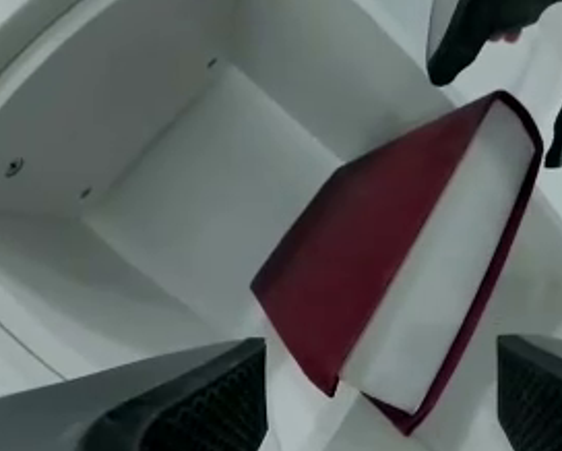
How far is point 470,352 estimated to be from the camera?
0.358 m

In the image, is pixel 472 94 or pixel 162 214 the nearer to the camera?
pixel 162 214

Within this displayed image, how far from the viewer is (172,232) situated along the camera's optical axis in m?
0.370

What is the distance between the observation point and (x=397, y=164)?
0.178 metres

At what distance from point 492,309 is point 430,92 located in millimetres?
334

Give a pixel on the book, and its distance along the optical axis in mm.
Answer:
[393, 263], 111 mm

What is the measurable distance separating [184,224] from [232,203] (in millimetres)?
59

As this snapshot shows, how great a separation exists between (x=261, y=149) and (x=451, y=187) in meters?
0.303

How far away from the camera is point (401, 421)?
0.108 meters

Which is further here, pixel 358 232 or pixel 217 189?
pixel 217 189

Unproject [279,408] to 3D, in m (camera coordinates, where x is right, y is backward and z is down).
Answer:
(-0.006, -0.209, 0.126)

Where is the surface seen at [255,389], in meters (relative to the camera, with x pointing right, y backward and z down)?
(-0.009, -0.085, 0.045)

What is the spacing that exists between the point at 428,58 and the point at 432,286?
0.108 m

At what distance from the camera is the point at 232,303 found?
0.381 meters

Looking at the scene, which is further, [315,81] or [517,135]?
[315,81]

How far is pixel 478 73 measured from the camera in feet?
1.581

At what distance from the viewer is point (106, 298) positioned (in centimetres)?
22.8

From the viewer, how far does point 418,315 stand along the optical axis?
4.26 inches
